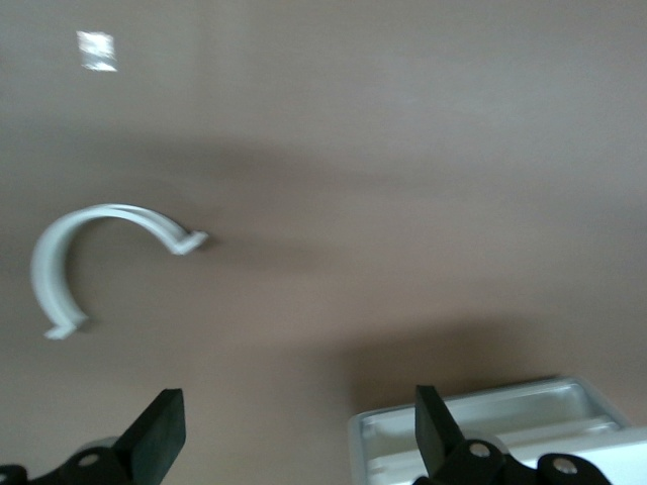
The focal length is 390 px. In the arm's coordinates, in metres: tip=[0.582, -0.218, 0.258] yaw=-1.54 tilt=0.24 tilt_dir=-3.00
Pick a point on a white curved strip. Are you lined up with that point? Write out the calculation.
White curved strip: at (55, 298)
Going straight down, the gripper lands at: (309, 224)
Error right in the picture ≈ -0.270 m
Error up in the picture ≈ -0.068 m
Picture right, in the arm's axes = (cos(yaw), sin(yaw)) = (cos(-1.54), sin(-1.54)) = (0.031, -1.000)
Picture up, in the arm's axes = (-sin(yaw), cos(yaw)) = (1.000, 0.031)
Move = error right · picture right + error up · picture up = -0.270 · (0.031, -1.000) + (-0.068) · (1.000, 0.031) = (-0.076, 0.268) m
Goal = tip + move = (0.582, -0.218) + (-0.076, 0.268) = (0.506, 0.050) m
Length of the move = √((-0.076)² + 0.268²) = 0.279 m
Lined up (within 0.02 m)? 0.279 ≥ 0.02, so no
